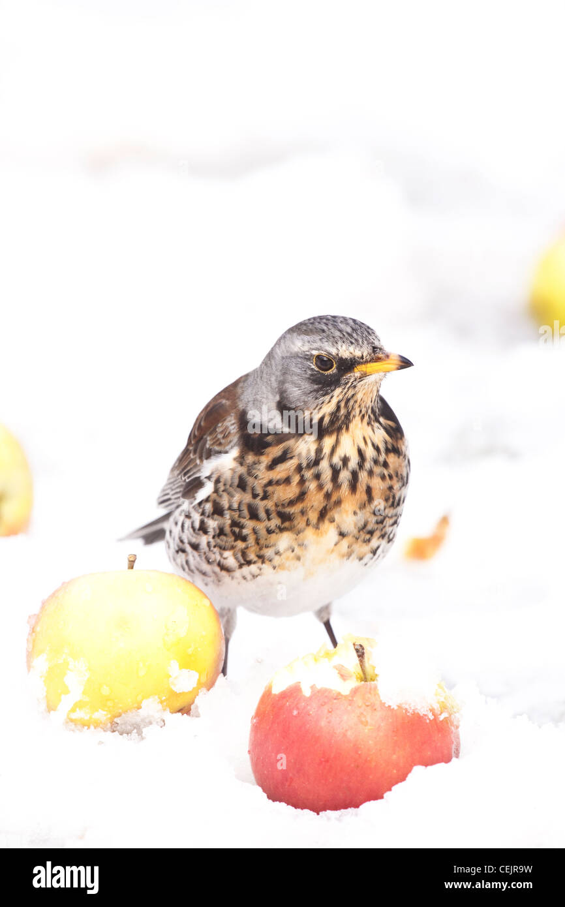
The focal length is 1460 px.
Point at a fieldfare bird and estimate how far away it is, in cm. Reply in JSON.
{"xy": [288, 476], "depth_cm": 56.3}
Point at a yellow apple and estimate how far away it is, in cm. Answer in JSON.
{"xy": [123, 644], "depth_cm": 50.9}
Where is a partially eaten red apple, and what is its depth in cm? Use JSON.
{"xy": [344, 731], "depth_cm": 47.8}
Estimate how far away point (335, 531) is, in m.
0.566
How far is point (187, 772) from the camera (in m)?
0.495
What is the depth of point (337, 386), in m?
0.555
